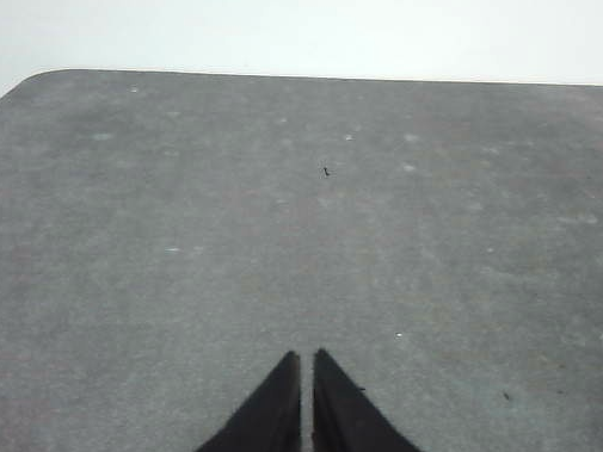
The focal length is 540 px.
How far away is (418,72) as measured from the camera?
719 mm

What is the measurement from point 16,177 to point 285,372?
16.39 inches

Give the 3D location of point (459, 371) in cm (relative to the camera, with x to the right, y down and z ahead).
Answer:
(8.2, 7.6, 28.1)

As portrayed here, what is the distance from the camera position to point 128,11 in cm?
66.0

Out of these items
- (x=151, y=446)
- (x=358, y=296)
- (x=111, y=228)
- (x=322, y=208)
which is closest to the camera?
(x=151, y=446)

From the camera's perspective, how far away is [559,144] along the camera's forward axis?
55.5 centimetres

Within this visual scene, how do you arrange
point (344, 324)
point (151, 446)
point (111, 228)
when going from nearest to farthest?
point (151, 446) → point (344, 324) → point (111, 228)

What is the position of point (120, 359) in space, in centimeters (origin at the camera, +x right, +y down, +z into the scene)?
(-9.4, 7.0, 28.2)

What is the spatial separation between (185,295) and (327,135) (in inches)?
11.03

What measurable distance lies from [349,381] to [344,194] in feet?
1.143

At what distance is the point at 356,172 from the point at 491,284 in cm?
17.6

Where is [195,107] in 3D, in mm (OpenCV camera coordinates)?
(-117, -130, 602)

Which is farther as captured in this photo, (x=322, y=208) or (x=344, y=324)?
(x=322, y=208)

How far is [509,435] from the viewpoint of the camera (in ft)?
0.814

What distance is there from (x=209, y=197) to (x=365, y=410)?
1.164 ft

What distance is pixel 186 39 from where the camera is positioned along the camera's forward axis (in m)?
0.681

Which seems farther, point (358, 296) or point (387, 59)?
point (387, 59)

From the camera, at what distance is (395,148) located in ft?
1.742

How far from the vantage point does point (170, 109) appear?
1.954 ft

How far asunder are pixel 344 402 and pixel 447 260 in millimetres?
289

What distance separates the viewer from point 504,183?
476 mm

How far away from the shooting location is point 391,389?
10.58 inches

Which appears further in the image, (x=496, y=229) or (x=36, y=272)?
(x=496, y=229)
